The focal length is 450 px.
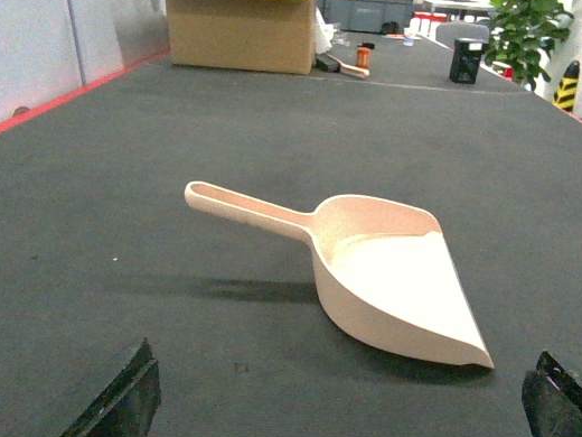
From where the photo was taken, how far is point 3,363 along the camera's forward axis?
0.358 m

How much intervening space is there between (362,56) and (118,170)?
1092 millimetres

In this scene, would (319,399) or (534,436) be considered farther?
(319,399)

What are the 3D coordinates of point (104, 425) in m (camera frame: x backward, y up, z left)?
(-0.078, -0.036, 0.033)

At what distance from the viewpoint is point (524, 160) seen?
0.865 metres

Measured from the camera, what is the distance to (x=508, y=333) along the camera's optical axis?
40.8 cm

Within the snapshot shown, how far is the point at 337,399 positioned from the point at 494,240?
344 mm

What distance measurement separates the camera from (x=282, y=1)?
1.387 meters

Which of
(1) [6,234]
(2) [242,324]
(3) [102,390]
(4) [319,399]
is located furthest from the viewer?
(1) [6,234]

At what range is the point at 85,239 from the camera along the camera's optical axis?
1.739 ft

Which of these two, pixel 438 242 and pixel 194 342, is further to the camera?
pixel 438 242

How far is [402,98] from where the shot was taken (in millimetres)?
1277

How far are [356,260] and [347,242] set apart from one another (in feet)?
0.114

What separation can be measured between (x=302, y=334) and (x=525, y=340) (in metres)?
0.207

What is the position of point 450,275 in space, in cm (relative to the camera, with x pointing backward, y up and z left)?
(-48.3, -6.2, -17.4)

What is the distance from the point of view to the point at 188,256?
50.4 centimetres

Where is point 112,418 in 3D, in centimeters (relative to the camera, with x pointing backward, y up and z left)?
(-8.0, -3.6, 3.2)

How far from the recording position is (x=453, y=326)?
40.6cm

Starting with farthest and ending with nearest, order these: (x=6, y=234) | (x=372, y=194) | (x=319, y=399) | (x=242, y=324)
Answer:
(x=372, y=194) → (x=6, y=234) → (x=242, y=324) → (x=319, y=399)

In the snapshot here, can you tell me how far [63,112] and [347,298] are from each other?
86.7cm

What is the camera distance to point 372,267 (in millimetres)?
491

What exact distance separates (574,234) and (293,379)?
46.8cm

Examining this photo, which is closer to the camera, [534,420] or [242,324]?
[534,420]
